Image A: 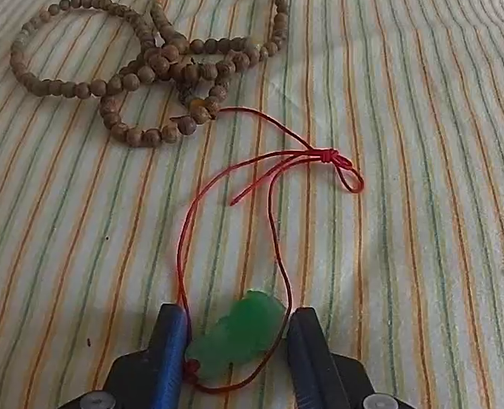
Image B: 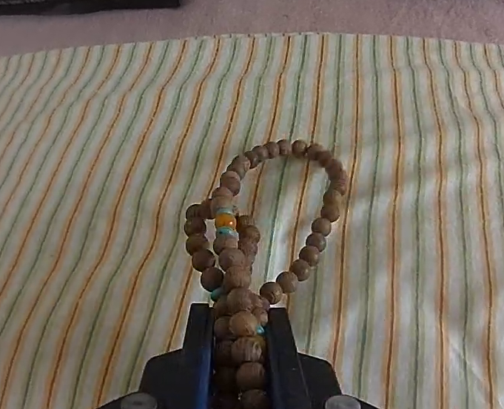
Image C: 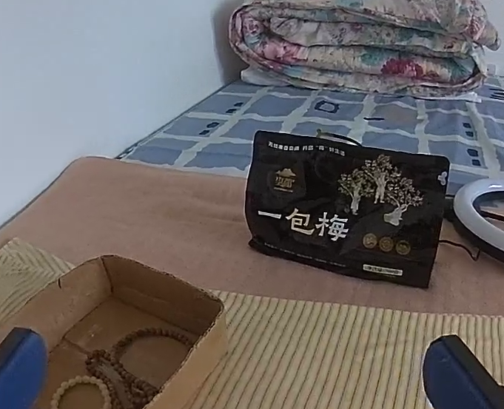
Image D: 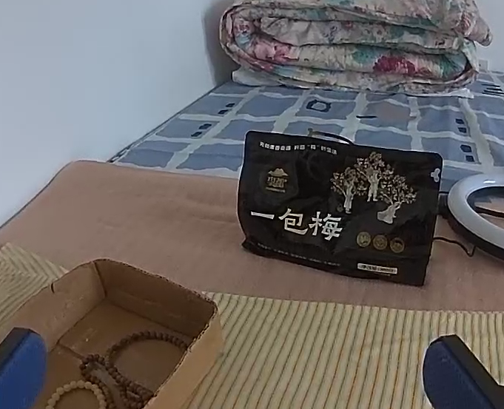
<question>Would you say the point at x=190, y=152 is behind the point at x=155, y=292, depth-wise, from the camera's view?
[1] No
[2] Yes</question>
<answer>[2] Yes</answer>
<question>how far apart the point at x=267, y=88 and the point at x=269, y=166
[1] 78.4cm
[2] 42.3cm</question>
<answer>[1] 78.4cm</answer>
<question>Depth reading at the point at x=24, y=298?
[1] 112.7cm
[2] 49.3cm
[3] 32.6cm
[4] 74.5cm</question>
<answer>[2] 49.3cm</answer>
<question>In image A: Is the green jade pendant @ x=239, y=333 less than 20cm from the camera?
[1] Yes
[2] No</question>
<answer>[1] Yes</answer>
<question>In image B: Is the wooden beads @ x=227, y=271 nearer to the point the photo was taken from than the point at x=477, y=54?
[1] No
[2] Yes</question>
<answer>[2] Yes</answer>
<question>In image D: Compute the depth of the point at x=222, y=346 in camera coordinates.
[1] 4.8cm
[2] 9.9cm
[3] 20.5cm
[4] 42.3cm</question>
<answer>[4] 42.3cm</answer>
